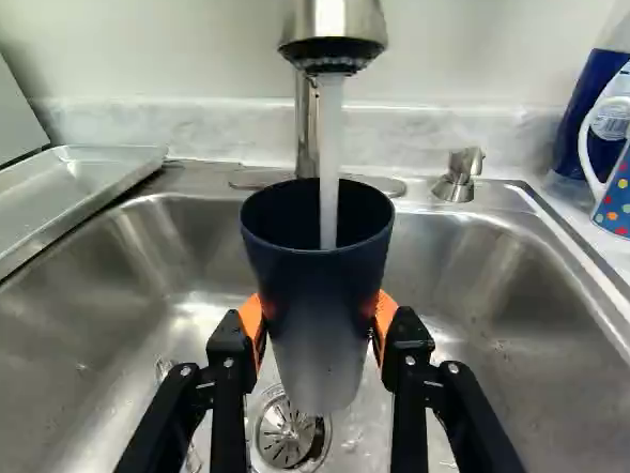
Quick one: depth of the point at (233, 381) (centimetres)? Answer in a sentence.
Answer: The point at (233, 381) appears at a camera distance of 11.0 cm.
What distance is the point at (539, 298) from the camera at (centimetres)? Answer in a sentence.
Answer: The estimated depth of the point at (539, 298) from the camera is 25.8 cm.
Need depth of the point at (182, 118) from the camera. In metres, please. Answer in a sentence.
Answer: The range from the camera to the point at (182, 118) is 0.435 m.
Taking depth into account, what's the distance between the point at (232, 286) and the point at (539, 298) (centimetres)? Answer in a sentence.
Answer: The point at (232, 286) and the point at (539, 298) are 41.4 cm apart.
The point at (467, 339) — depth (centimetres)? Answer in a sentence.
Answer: The depth of the point at (467, 339) is 36.1 cm.
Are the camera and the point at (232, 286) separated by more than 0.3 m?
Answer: yes
